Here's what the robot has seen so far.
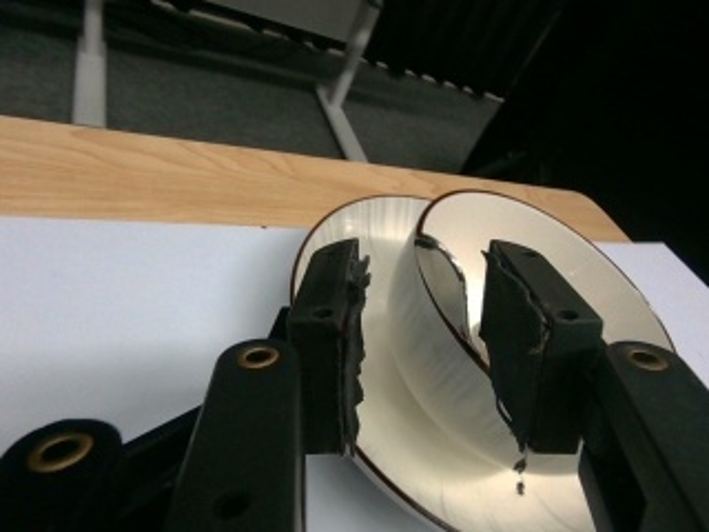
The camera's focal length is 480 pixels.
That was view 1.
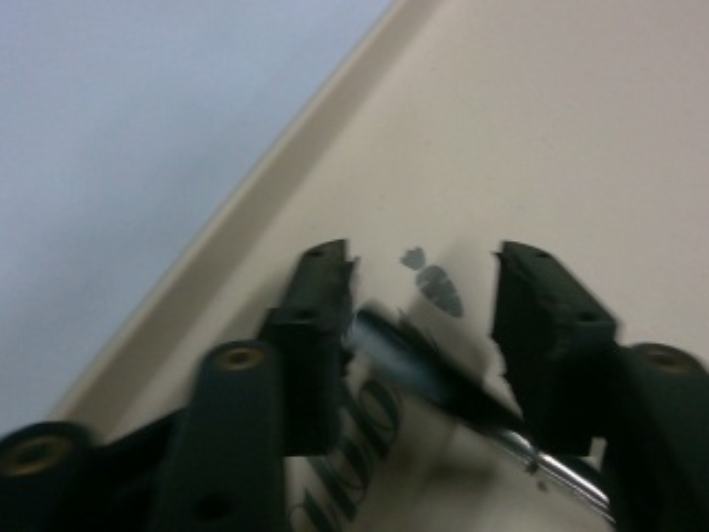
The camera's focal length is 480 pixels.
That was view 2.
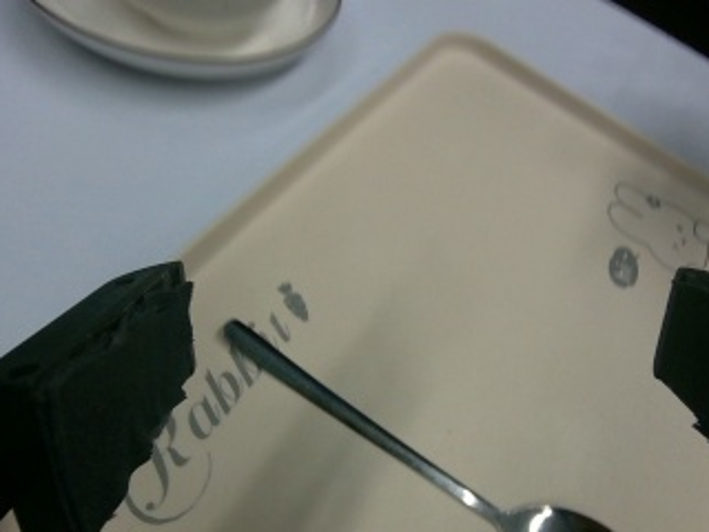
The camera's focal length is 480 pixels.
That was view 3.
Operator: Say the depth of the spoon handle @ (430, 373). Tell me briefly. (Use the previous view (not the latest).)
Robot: Looks like 0.11 meters.
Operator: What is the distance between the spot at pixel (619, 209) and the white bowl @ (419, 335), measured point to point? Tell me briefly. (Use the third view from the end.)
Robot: Straight line: 1.19 meters.
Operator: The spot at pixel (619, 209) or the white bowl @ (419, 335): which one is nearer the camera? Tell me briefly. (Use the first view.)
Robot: The white bowl @ (419, 335), it seems.
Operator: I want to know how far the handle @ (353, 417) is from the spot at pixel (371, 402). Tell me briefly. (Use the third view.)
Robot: I'd say 0.01 meters.
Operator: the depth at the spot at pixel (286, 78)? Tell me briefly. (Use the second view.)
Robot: The camera is 0.14 meters from the spot at pixel (286, 78).
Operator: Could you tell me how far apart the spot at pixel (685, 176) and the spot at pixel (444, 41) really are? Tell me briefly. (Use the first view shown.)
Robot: My estimate is 1.55 meters.
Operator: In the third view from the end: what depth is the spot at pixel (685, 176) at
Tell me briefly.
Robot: Around 1.01 meters.
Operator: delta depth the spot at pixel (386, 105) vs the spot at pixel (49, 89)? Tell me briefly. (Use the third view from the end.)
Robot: Roughly 0.76 meters farther from the camera.
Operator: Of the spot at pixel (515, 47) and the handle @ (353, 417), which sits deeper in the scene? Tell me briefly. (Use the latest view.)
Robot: That would be the spot at pixel (515, 47).
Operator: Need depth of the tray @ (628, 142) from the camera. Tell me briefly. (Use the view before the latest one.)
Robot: Roughly 0.14 meters.
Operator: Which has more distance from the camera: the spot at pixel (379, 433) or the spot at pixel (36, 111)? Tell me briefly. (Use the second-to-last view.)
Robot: The spot at pixel (36, 111) sits farther back.
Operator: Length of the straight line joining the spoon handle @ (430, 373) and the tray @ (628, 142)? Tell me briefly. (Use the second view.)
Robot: Roughly 0.10 meters in a straight line.
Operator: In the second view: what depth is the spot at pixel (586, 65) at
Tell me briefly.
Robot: Estimated at 0.15 meters.
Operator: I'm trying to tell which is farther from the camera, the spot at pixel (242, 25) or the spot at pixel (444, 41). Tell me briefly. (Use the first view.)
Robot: The spot at pixel (444, 41) is further.
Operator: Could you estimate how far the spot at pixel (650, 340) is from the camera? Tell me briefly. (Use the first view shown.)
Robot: The spot at pixel (650, 340) sits about 0.19 meters away.
